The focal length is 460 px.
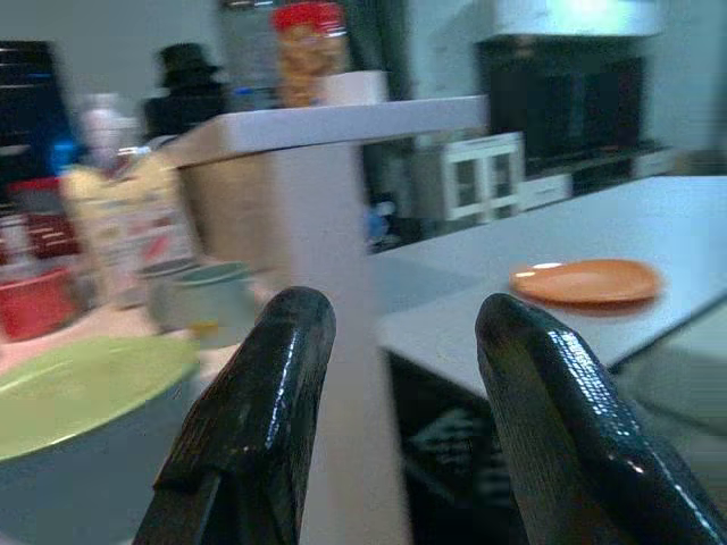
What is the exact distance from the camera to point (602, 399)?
0.06 meters

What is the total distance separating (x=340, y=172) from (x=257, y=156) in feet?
0.27

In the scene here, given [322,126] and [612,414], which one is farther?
[322,126]

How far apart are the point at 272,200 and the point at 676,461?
1.360 feet

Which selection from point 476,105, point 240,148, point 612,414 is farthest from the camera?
point 476,105

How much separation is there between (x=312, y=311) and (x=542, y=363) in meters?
0.04

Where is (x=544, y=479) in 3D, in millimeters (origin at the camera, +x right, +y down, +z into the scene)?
(25, 29, 65)

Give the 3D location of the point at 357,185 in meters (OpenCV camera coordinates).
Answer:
(-0.013, -0.091, 0.479)

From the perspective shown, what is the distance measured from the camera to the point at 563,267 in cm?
81.6

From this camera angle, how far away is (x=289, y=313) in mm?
83

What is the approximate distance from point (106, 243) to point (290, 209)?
1.205 ft

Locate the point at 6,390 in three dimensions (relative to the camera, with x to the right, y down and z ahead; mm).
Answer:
(-324, 103, 411)

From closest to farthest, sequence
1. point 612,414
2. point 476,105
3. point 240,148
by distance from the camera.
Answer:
point 612,414
point 240,148
point 476,105

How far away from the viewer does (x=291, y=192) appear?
1.426 feet

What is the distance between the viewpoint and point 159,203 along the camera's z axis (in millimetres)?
659

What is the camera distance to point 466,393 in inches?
20.16

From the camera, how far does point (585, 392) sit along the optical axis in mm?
63

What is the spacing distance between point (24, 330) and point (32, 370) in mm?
199

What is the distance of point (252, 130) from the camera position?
40.7 cm

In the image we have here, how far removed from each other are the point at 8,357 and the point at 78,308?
119mm

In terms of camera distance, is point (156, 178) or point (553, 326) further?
point (156, 178)

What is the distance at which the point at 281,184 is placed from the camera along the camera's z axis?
0.43 metres
